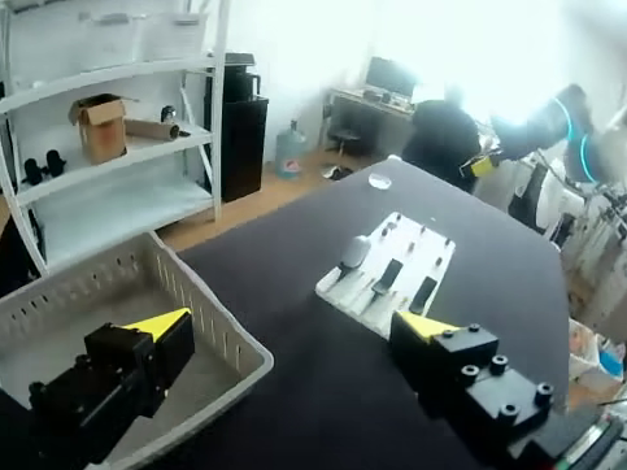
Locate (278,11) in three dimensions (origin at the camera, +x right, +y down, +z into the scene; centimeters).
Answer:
(-23.5, -174.2, 159.4)

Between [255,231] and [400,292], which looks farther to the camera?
[255,231]

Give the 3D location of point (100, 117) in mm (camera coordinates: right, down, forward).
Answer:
(-846, -458, 770)

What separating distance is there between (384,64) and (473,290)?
9.025 feet

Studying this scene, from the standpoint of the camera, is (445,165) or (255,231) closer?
(255,231)

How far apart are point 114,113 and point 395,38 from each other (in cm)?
305.9

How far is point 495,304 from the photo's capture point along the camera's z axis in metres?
0.402

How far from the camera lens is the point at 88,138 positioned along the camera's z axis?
0.820 m

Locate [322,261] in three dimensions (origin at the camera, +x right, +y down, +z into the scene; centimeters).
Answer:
(1.5, 4.3, 43.6)

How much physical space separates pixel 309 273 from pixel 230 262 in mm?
121

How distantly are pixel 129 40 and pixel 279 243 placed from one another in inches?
43.93

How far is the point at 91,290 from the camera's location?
0.882 feet

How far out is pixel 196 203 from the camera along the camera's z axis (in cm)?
153.2

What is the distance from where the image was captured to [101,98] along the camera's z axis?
892 mm

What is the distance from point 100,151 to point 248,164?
1066mm

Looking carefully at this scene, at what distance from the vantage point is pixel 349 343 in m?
0.321

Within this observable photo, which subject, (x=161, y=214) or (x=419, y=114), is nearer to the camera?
(x=161, y=214)

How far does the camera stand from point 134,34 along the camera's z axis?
0.725 metres

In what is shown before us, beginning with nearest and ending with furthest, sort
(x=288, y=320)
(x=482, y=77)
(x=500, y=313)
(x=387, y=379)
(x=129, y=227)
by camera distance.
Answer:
(x=387, y=379)
(x=288, y=320)
(x=500, y=313)
(x=129, y=227)
(x=482, y=77)

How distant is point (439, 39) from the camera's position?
220.1 cm

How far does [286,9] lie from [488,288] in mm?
2303

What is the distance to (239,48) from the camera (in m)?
1.577

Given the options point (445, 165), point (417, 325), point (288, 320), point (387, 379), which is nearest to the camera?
point (417, 325)
